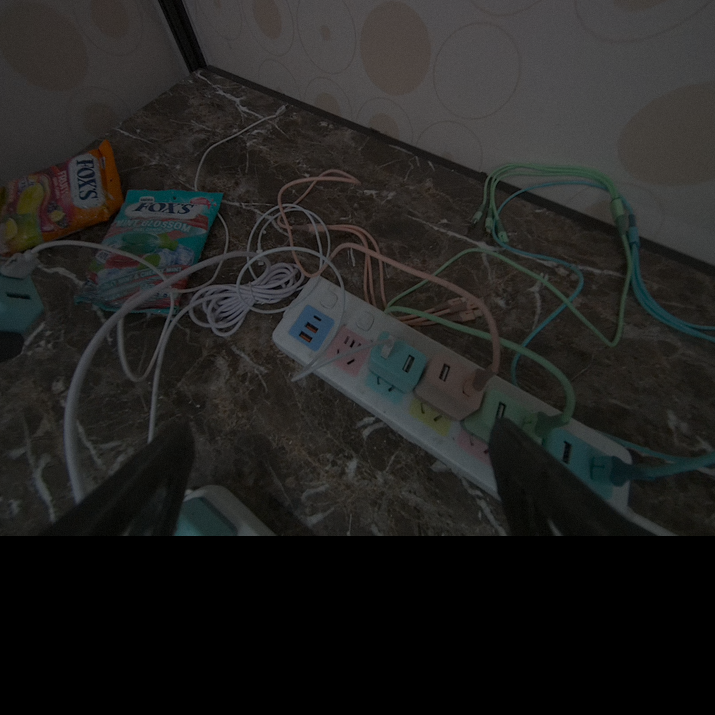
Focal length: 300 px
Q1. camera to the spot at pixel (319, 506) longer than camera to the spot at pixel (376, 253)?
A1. No.

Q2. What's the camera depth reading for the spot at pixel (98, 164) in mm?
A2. 407 mm.

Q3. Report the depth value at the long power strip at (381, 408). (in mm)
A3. 256 mm.

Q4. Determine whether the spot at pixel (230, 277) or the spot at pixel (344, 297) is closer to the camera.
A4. The spot at pixel (344, 297).

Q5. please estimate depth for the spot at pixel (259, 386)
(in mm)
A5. 292 mm.

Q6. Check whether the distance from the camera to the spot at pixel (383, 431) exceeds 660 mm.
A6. No.

